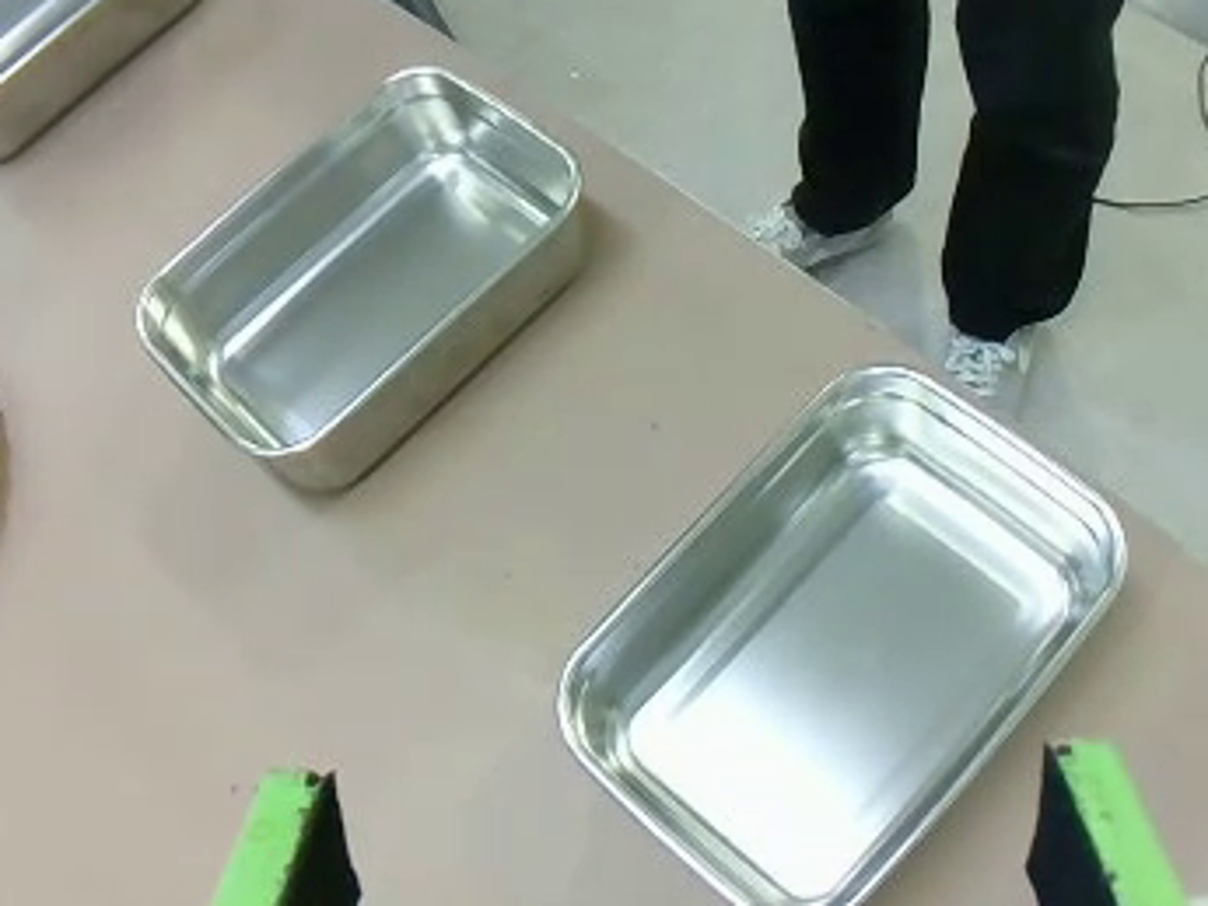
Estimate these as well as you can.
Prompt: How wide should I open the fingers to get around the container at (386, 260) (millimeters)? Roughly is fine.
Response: Roughly 190 mm.

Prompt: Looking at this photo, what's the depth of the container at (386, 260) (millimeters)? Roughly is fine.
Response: Roughly 582 mm.

